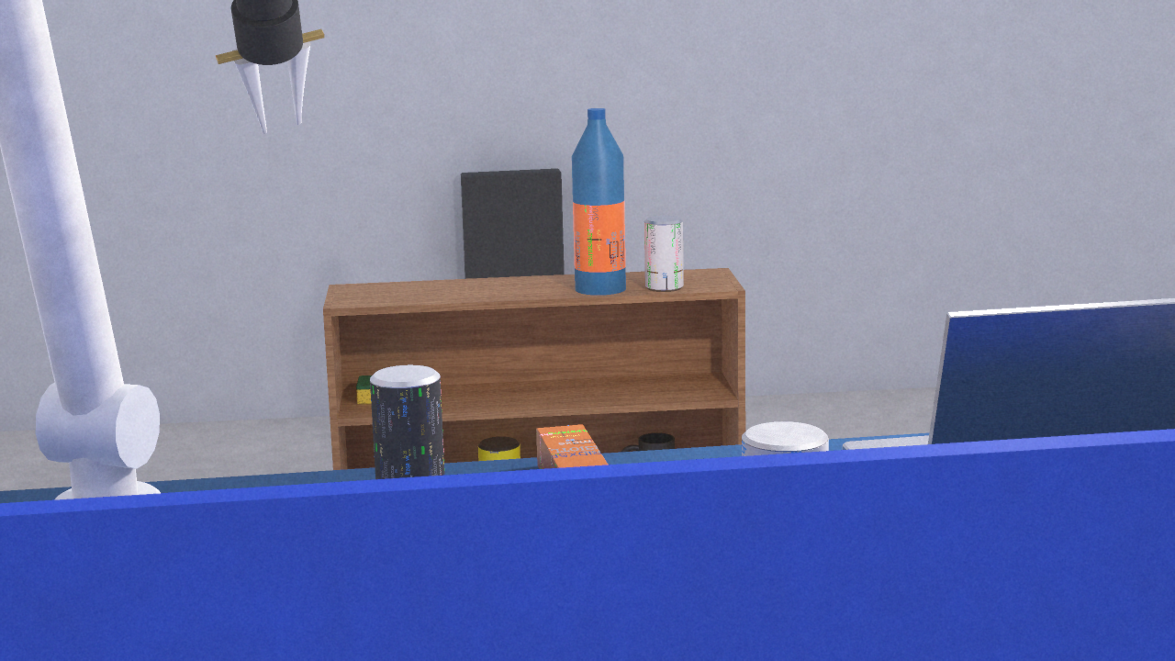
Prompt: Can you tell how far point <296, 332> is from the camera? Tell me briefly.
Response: Looks like 16.4 feet.

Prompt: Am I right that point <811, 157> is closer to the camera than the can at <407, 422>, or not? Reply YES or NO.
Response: NO

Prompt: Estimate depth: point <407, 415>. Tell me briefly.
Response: 5.4 feet, roughly.

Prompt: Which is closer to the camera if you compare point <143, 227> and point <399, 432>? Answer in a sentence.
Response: That would be point <399, 432>.

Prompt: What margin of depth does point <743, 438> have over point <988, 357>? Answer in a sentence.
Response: Point <743, 438> is farther by 0.9 feet.

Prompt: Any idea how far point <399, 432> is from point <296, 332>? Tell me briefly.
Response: Around 11.2 feet, point to point.

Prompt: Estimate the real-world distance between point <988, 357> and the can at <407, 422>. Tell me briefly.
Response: About 1.8 feet, straight-line.

